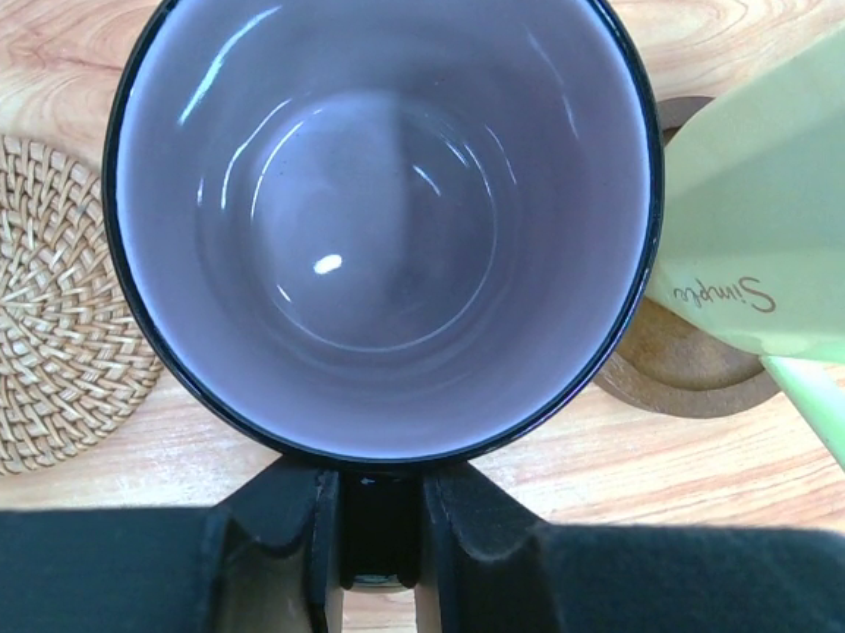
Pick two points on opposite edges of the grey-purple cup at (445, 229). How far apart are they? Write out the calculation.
Actual size ≈ 8.8 cm
Endpoints: (107, 229), (658, 229)
Apparent size = 658 − 107 = 551 px
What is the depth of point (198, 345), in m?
0.098
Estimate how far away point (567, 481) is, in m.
0.200
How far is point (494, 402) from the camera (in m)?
0.101
